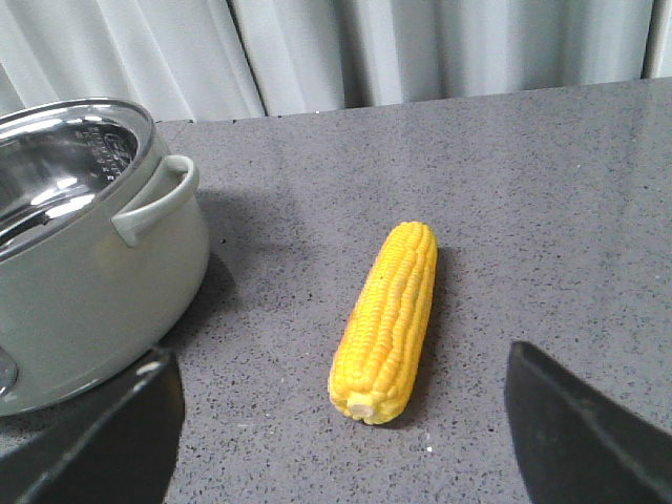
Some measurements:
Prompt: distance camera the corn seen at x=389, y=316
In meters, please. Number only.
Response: 0.311

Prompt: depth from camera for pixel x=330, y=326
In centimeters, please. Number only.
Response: 37.9

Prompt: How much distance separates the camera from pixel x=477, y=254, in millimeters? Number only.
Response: 406

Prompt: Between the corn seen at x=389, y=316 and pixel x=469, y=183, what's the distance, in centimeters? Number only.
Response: 21.8

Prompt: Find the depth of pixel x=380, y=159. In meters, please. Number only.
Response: 0.546

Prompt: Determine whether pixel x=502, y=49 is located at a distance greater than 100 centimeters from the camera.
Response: No.

